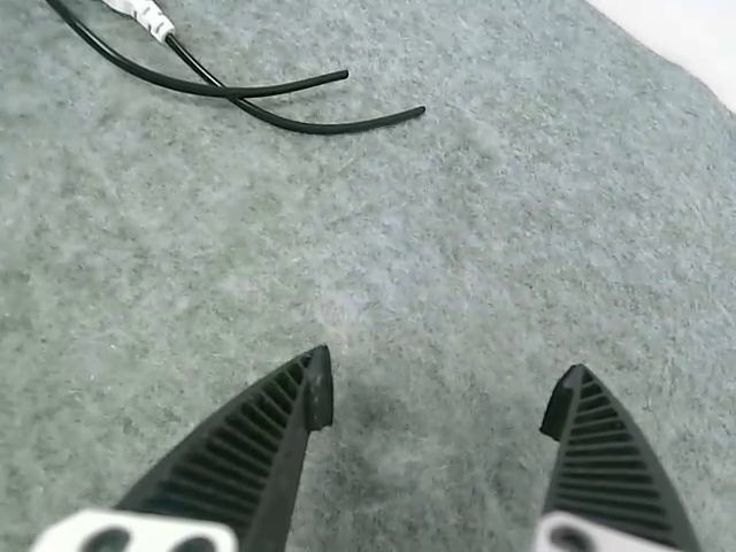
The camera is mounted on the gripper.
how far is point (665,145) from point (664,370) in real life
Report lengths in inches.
About 5in.
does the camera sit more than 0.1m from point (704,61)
Yes.
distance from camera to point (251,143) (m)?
About 0.21m from the camera.
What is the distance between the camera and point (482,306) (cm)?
That's 21cm.
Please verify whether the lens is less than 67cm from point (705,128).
Yes.
